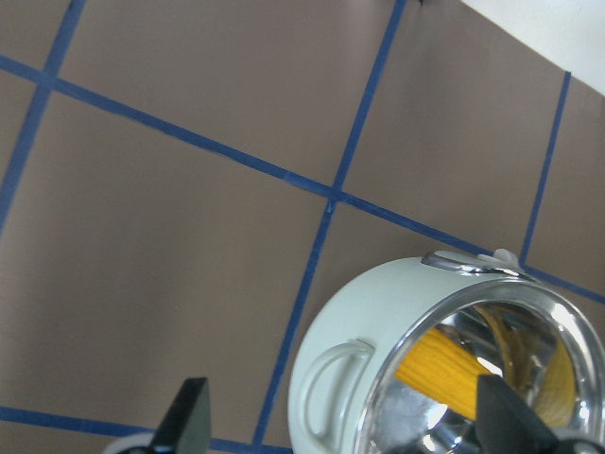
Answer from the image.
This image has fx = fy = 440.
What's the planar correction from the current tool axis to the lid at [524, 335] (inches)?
7.0 in to the right and 2.3 in down.

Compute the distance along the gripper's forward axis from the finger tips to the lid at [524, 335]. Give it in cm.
21.6 cm.

